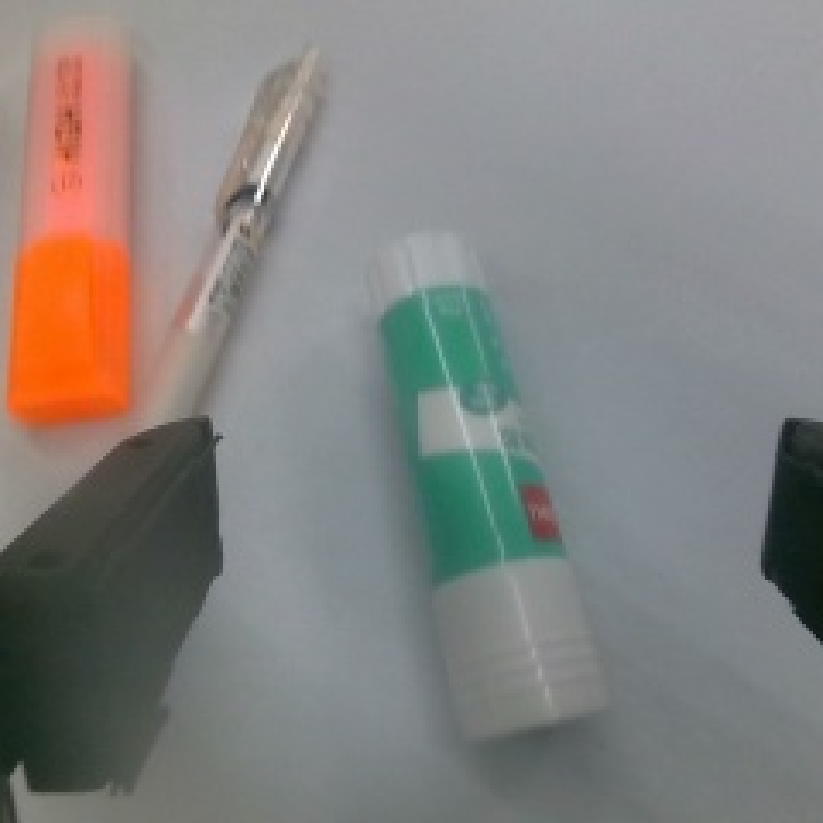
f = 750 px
**If a scanner read the photo column by column starting from the right, which would it reach first: the green-and-white glue stick located at (485, 481) or the orange highlighter located at (70, 258)?
1) the orange highlighter
2) the green-and-white glue stick**
2

**If you scanned the image starting at its left edge, which would you reach last, the orange highlighter located at (70, 258) or the green-and-white glue stick located at (485, 481)?
1) the orange highlighter
2) the green-and-white glue stick**
2

**Ranking the objects by how close they appear to the image's bottom edge, closest first, does the orange highlighter located at (70, 258) rank above the green-and-white glue stick located at (485, 481)?
1) no
2) yes**
1

